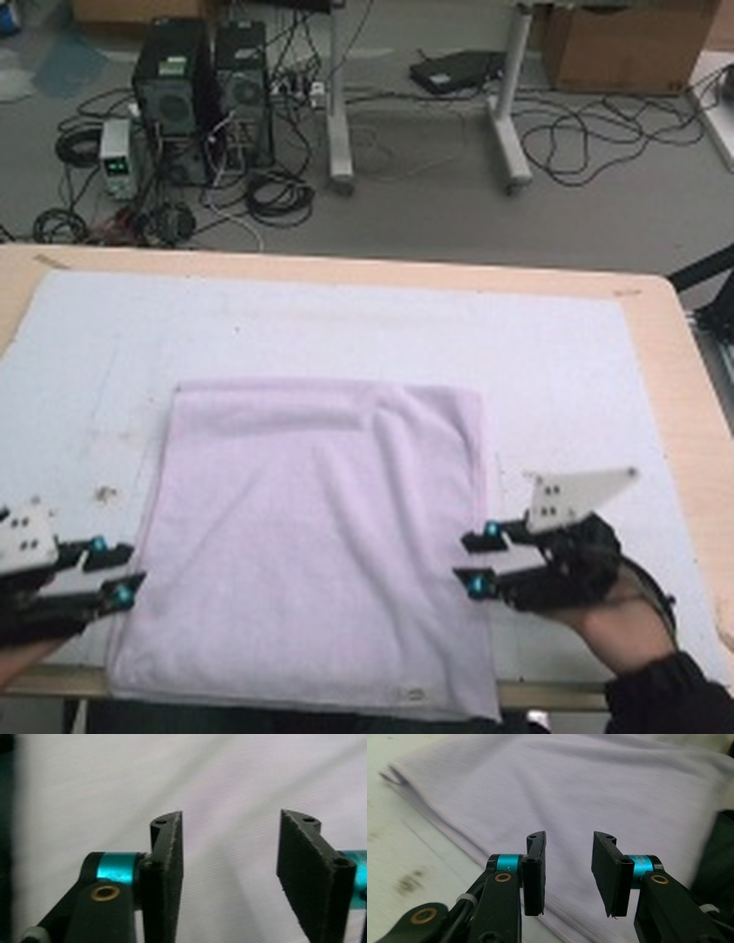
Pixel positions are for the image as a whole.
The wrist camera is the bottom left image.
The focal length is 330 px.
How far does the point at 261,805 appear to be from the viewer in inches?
7.18

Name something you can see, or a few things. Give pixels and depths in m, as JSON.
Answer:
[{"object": "towel", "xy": [299, 737], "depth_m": 0.205}]

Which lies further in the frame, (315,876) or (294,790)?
(294,790)

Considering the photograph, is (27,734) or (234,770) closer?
(234,770)

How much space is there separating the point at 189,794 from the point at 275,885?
0.075 m

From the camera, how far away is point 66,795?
213mm

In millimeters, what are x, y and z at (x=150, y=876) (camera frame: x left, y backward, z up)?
(7, -74, -9)

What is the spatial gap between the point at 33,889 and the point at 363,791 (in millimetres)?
190

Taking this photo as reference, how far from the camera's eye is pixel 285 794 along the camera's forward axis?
7.22 inches

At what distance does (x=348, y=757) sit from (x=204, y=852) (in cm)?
10.6

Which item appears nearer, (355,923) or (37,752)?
(355,923)

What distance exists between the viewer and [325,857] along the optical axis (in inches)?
2.97

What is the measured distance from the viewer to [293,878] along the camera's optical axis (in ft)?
0.309

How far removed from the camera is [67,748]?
0.783 feet

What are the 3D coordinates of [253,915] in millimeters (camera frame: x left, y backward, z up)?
(-32, -151, -36)

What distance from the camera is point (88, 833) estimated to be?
0.635ft

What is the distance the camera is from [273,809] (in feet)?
0.589
